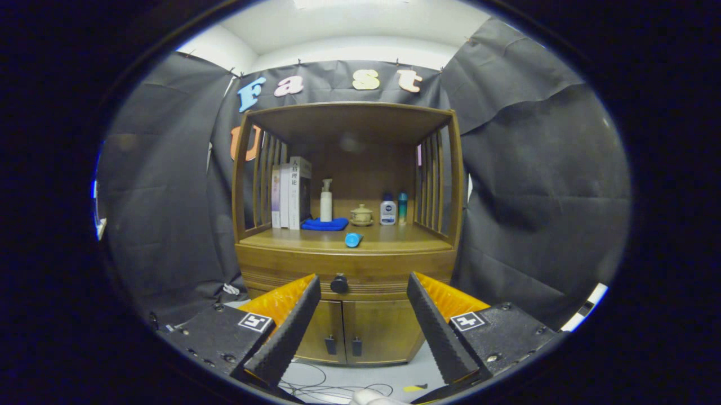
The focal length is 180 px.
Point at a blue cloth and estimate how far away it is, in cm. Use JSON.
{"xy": [314, 225], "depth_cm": 58.8}
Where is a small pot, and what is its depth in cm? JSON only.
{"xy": [361, 218], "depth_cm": 66.8}
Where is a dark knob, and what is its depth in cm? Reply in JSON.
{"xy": [339, 284], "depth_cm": 35.4}
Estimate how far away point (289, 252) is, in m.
0.372
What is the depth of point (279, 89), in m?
0.968
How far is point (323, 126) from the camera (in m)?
0.521
